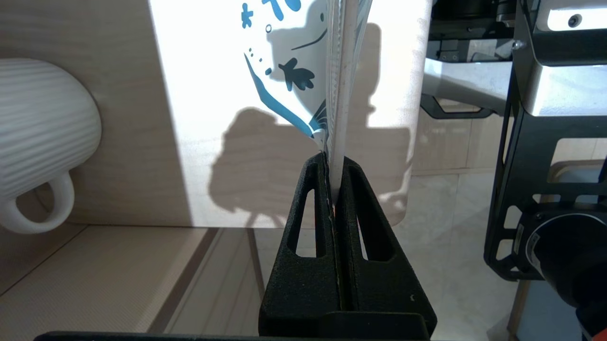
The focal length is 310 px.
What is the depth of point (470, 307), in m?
1.361
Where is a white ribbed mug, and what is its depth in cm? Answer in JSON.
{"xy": [49, 114], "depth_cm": 21.3}
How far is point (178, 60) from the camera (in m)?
0.238
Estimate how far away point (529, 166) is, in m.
0.353
